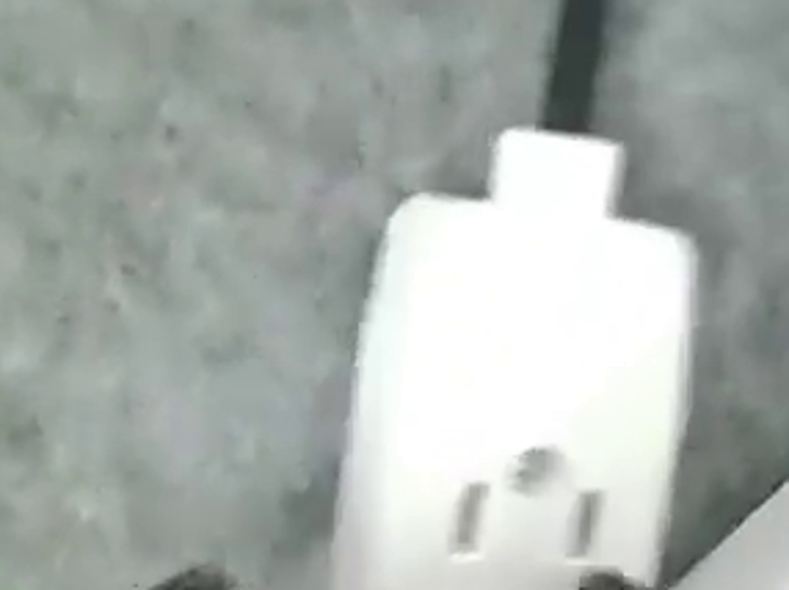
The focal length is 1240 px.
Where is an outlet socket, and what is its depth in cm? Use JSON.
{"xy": [522, 439], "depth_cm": 12.4}
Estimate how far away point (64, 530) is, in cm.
13.7
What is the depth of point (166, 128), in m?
0.131
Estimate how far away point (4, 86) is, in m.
0.128
